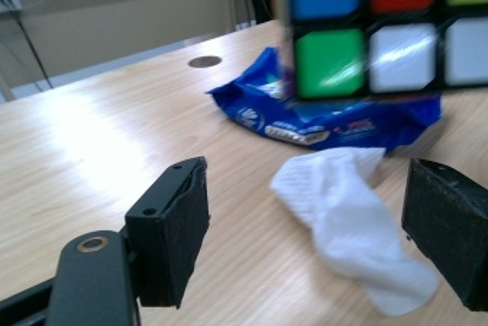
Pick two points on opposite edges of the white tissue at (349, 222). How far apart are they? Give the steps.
True size ≈ 9.9 cm
Endpoints: (320, 152), (389, 315)
Size in pixels = √((389 - 320)² + (315 - 152)²) = 177 px
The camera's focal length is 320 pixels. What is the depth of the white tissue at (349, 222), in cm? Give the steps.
Distance from the camera = focal length × true size / size in pixels = 320 × 9.9 / 177 = 17.9 cm
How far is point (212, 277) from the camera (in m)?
0.182
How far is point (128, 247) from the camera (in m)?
0.071
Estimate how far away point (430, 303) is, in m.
0.164
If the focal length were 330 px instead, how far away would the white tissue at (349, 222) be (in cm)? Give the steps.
Distance from the camera = focal length × true size / size in pixels = 330 × 9.9 / 177 = 18.5 cm
